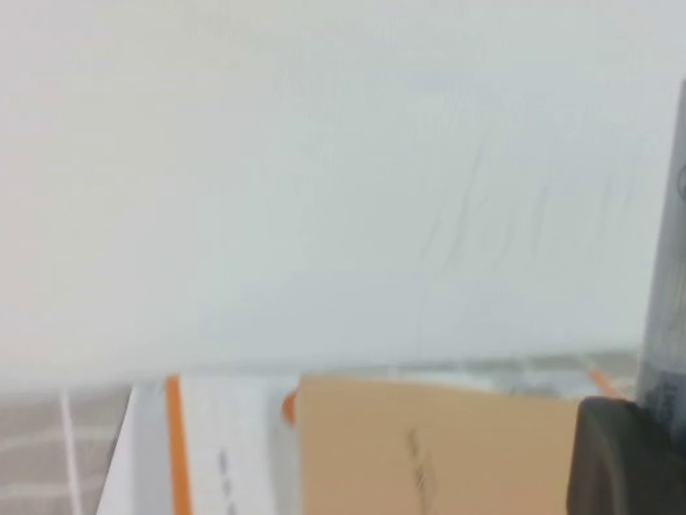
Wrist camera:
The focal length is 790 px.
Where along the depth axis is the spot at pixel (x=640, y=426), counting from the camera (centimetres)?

10.0 centimetres.

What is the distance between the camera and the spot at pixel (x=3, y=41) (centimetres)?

Depth: 36.6 centimetres.

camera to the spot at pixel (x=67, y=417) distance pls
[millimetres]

Approximately 429 millimetres.

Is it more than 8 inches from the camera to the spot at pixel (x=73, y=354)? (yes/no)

yes

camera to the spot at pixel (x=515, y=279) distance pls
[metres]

Roughly 0.535 metres.

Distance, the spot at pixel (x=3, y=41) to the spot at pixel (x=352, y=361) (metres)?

Roughly 0.276 metres.

